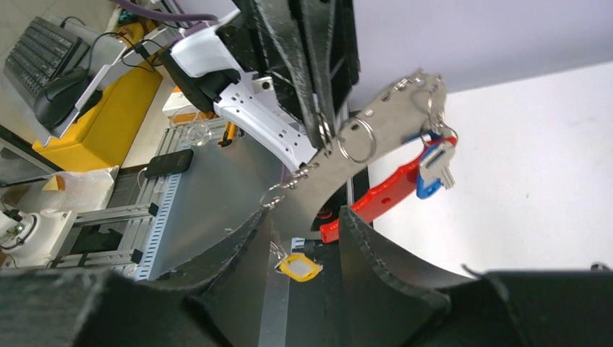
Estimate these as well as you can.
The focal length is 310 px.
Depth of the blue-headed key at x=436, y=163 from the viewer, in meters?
Depth: 0.155 m.
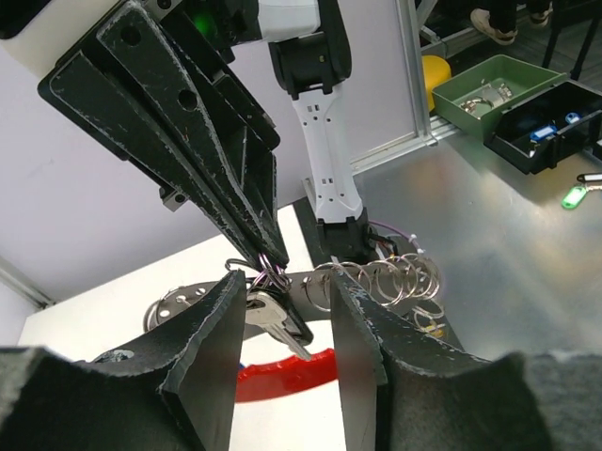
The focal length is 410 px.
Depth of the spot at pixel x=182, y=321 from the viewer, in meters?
Depth: 0.094 m.
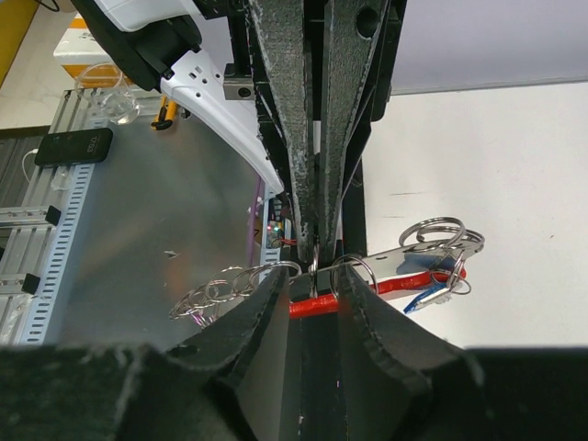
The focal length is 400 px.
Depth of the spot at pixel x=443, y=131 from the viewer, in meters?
Depth: 0.674 m.
